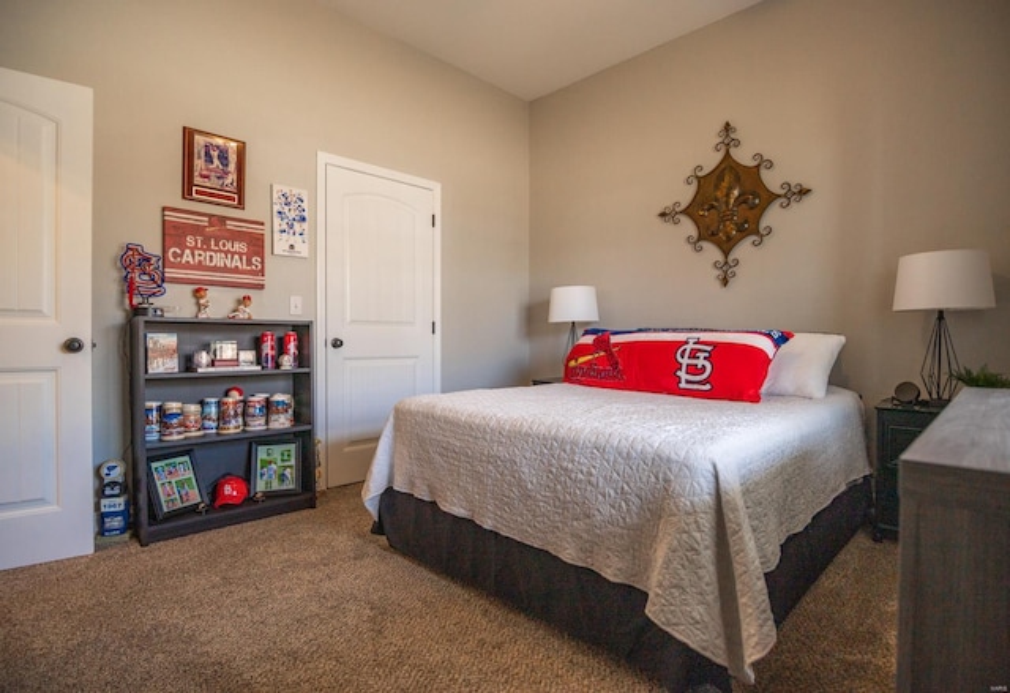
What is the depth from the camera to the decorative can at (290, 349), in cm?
272.9
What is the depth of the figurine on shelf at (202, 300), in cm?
254.1
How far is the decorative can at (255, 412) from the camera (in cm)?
260.0
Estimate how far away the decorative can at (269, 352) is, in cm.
268.2
